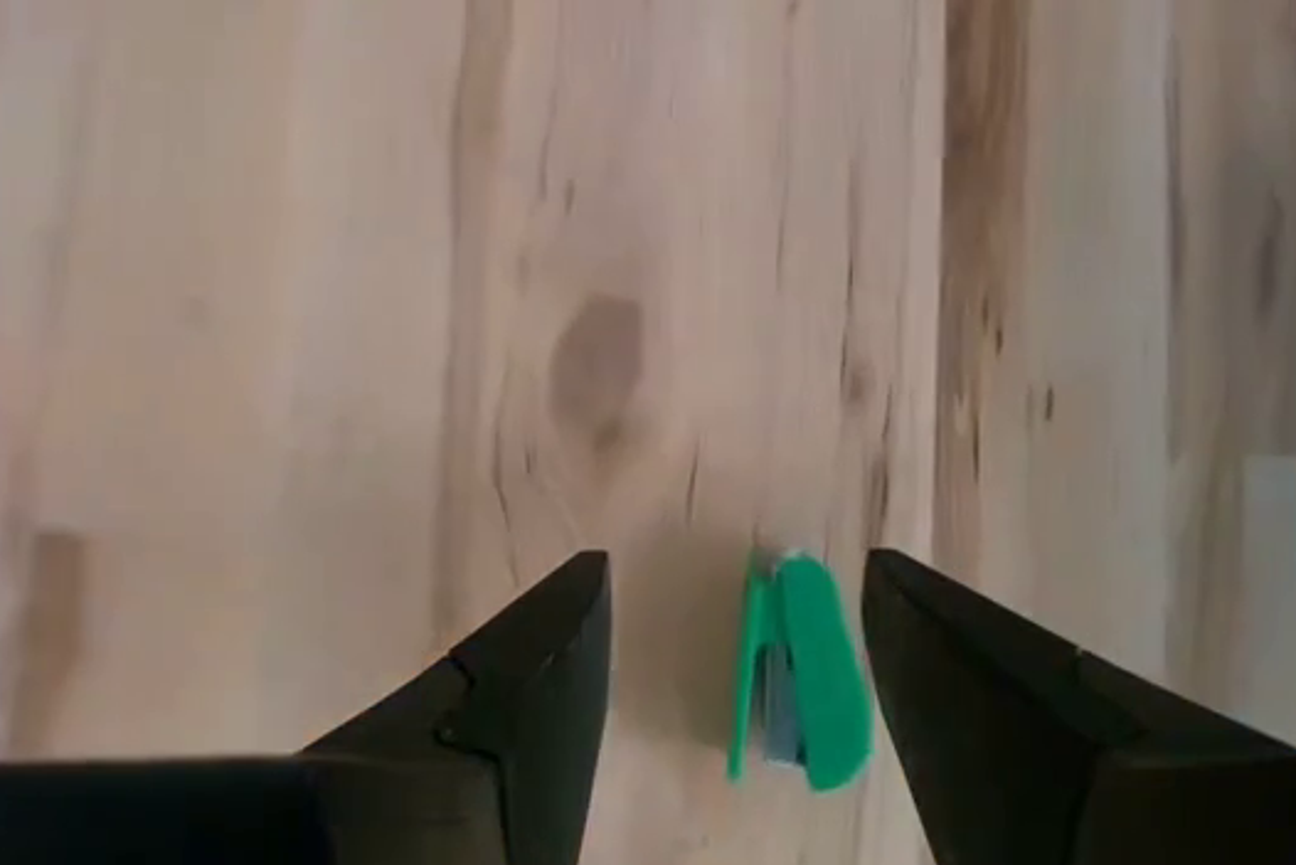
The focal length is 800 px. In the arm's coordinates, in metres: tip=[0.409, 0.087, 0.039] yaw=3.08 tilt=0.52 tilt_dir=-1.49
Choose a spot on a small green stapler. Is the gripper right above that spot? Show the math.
Small green stapler: at (799, 703)
Where the gripper would land: (747, 578)
Error right in the image: about 0.008 m
Error up in the image: about -0.021 m
Image right, in the arm's axes = (cos(yaw), sin(yaw)) = (cos(3.08), sin(3.08)) = (-0.998, 0.062)
Image up, in the arm's axes = (-sin(yaw), cos(yaw)) = (-0.062, -0.998)
Move = error right * image right + error up * image up = 0.008 * (-0.998, 0.062) + (-0.021) * (-0.062, -0.998) = (-0.007, 0.021) m
Target = tip + move = (0.409, 0.087) + (-0.007, 0.021) = (0.402, 0.108) m
Distance to move = sqrt((-0.007)^2 + 0.021^2) = 0.022 m
Lined up (within 0.02 m)? 0.022 >= 0.02, so no
